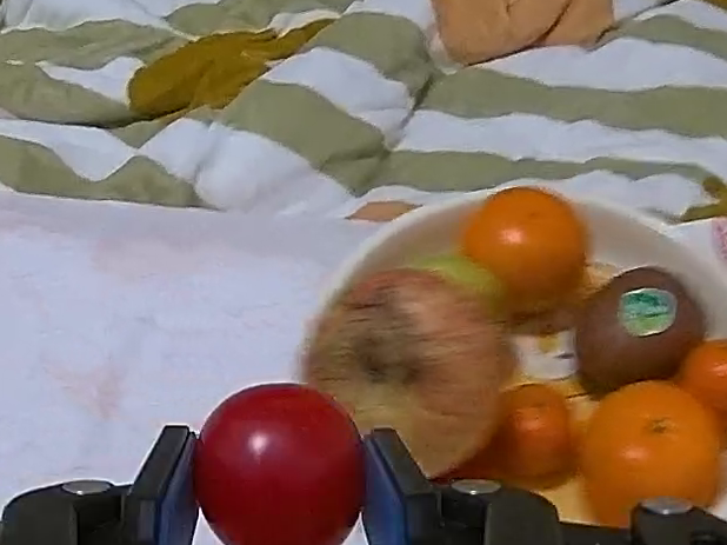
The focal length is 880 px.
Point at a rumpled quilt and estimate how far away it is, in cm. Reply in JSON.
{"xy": [261, 48], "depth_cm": 89.6}
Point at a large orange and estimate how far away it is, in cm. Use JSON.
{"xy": [527, 237], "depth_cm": 37.0}
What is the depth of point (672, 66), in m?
0.838
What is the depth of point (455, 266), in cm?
35.5
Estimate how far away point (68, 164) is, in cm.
81.9
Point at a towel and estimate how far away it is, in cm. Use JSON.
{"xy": [85, 316], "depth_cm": 42.6}
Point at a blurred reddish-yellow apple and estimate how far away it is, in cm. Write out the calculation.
Pixel: (406, 370)
Edges: (331, 301), (500, 413)
Apparent size = sqrt((500 - 331)^2 + (413 - 301)^2) = 203 px
True size ≈ 6.9 cm
Distance from the camera = focal length * true size / apparent size = 880 * 6.9 / 203 = 29.9 cm
